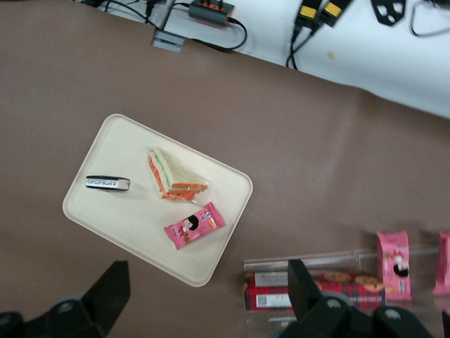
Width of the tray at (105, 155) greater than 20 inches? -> no
